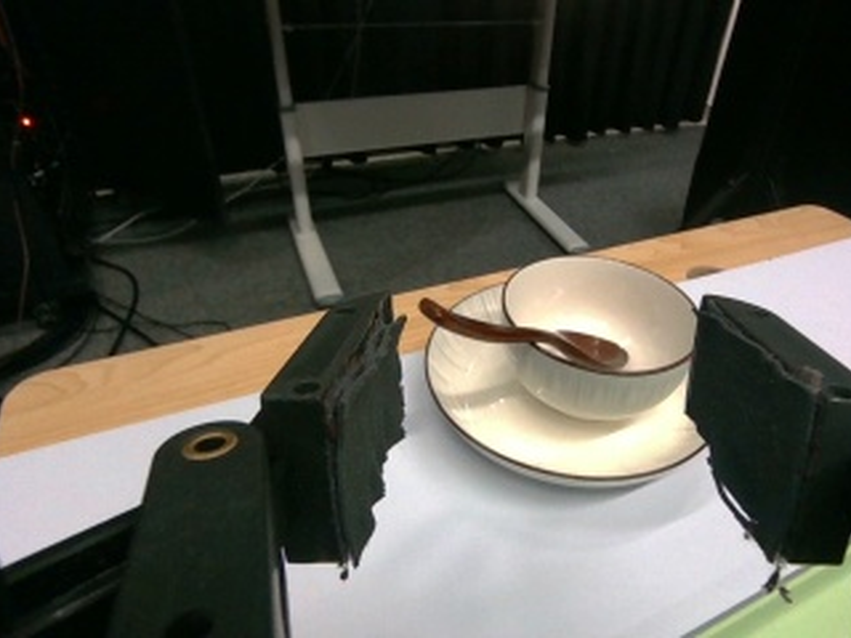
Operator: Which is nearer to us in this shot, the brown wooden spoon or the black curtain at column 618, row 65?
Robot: the brown wooden spoon
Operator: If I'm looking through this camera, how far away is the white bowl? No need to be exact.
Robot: around 36cm
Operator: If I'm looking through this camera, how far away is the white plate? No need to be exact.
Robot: around 36cm
